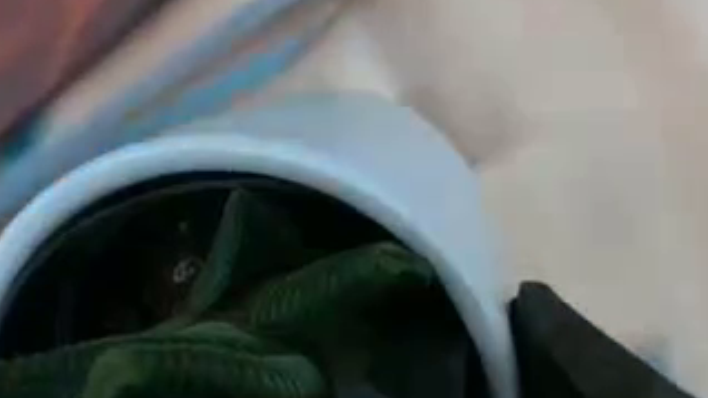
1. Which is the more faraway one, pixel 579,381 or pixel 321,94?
pixel 321,94
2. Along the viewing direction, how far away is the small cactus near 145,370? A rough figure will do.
roughly 9 centimetres
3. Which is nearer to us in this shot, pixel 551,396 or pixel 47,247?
pixel 551,396
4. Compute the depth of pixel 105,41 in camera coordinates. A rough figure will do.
roughly 21 centimetres
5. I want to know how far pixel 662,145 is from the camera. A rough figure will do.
roughly 23 centimetres
